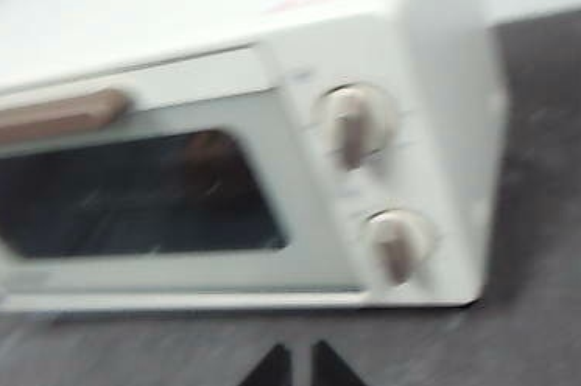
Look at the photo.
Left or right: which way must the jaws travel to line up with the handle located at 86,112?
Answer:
left
